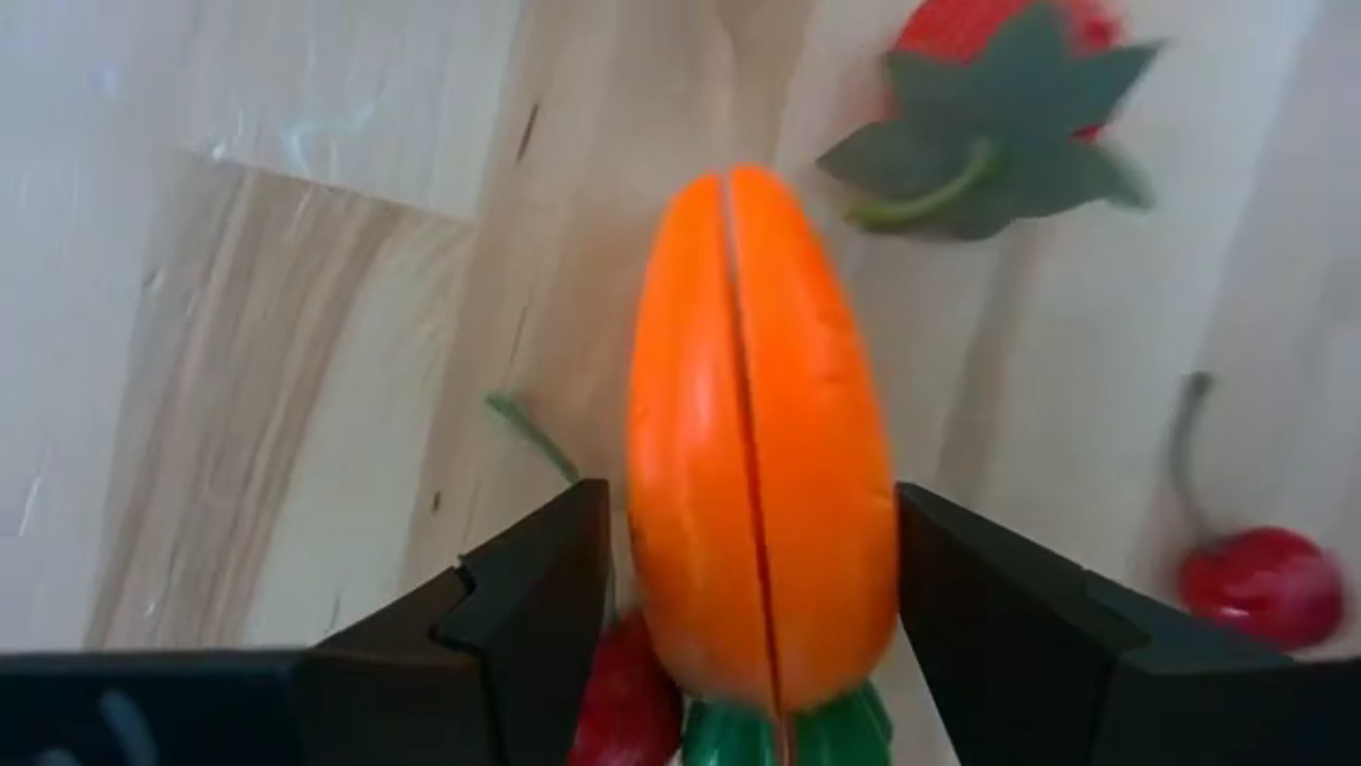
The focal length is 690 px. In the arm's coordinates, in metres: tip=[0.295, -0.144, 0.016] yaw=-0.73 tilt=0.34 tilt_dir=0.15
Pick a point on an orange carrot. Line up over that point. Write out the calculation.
Orange carrot: at (755, 426)
Going straight down, the gripper lands at: (750, 510)
Gap right in the picture ≈ -0.006 m
Gap up in the picture ≈ 0.017 m
Picture right, in the arm's axes = (cos(yaw), sin(yaw)) = (cos(-0.73), sin(-0.73)) = (0.745, -0.667)
Picture up, in the arm's axes = (-sin(yaw), cos(yaw)) = (0.667, 0.745)
Move = gap right · picture right + gap up · picture up = -0.006 · (0.745, -0.667) + 0.017 · (0.667, 0.745) = (0.007, 0.017) m
New position = tip + move = (0.295, -0.144) + (0.007, 0.017) = (0.302, -0.127) m
Distance to move = √(0.007² + 0.017²) = 0.018 m
Lined up to begin with (within 0.02 m)? 0.018 < 0.02, so yes
